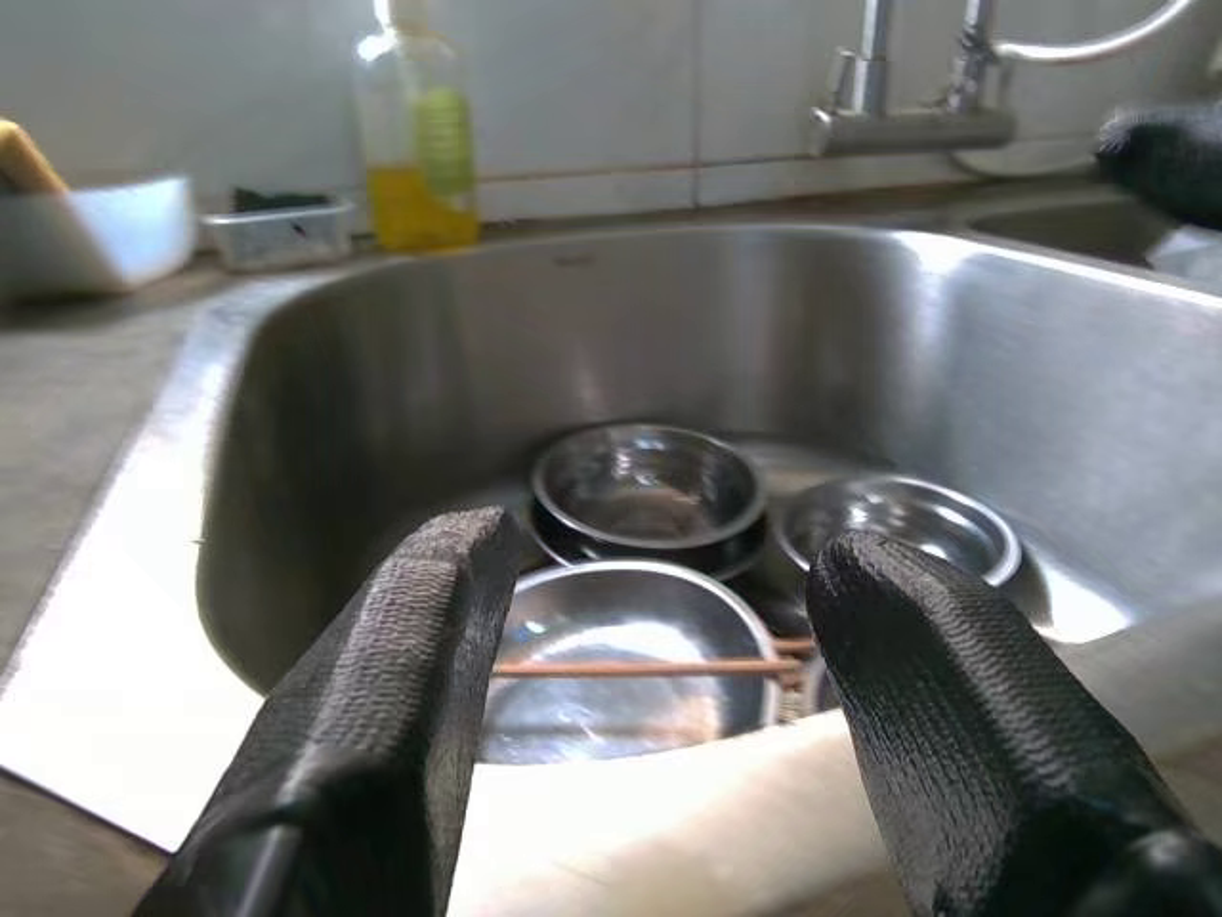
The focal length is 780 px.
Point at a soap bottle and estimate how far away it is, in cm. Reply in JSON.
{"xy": [413, 113], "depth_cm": 47.4}
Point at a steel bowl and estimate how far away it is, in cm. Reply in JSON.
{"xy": [951, 526], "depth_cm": 50.4}
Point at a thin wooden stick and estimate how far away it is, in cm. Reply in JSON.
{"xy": [718, 667], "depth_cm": 36.3}
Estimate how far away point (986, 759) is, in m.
0.064
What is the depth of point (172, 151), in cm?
49.7
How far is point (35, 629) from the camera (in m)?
0.159
